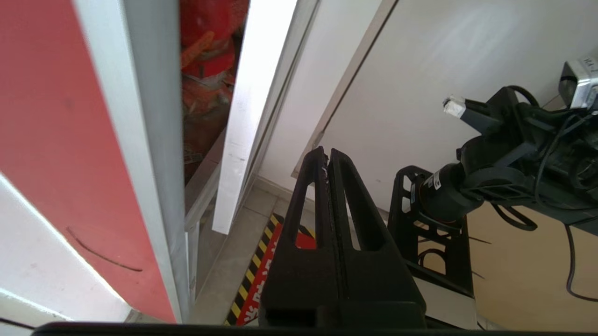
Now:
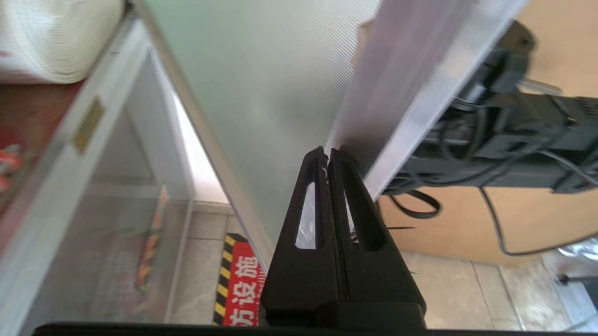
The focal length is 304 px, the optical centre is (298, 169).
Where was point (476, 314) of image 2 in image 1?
out of view
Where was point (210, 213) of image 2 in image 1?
[264, 191]
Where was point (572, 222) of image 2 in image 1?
out of view
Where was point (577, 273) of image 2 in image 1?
out of view
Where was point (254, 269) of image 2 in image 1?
hidden
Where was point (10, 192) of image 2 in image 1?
hidden
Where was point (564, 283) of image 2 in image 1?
out of view
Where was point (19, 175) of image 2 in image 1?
hidden
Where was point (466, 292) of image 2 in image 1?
out of view
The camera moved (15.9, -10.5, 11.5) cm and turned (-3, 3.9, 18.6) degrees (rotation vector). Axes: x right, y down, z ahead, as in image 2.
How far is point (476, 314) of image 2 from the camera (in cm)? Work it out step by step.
Match in image 1: out of view, so can't triangulate
Depth by eye: about 124.5 cm
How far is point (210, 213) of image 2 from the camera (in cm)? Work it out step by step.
Match in image 1: (264, 191)
Lens distortion: small
Without the rotation = (264, 191) rotated by (3, -3.9, -18.6) degrees = (250, 189)
Parallax in x = 250 - 210 = 40 px
Pixels from centre = 250 - 298 = -48 px
Depth = (focal length * move right - pixels from centre * move ahead) / parallax = (304 * 15.9 - (-48) * 11.5) / 40 = (4833.6 - (-552)) / 40 = 5385.6 / 40 = 134.6 cm
